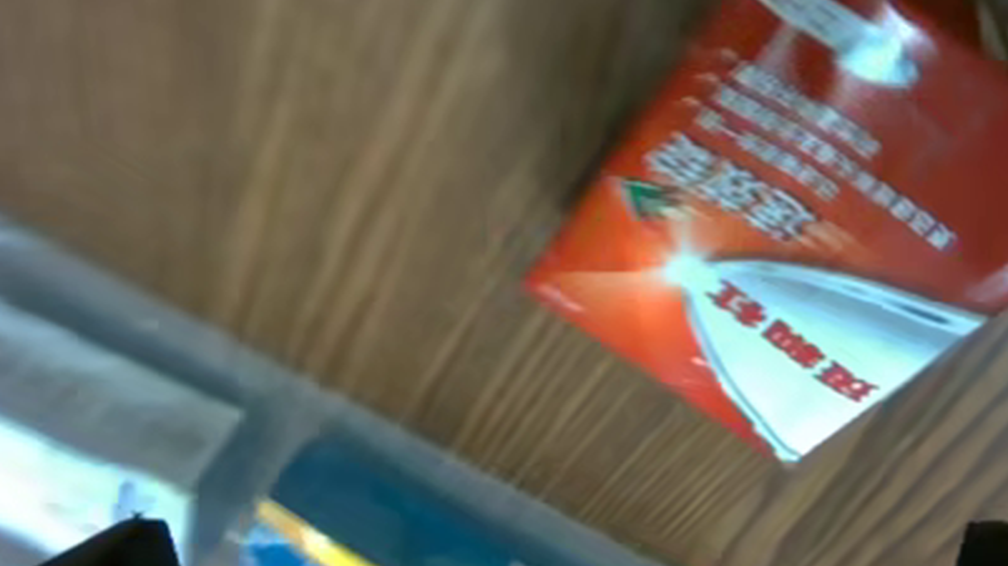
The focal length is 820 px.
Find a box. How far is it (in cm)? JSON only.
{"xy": [876, 162], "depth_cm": 13.0}
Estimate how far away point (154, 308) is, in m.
0.257
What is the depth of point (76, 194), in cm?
23.9
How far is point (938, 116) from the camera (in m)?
0.123
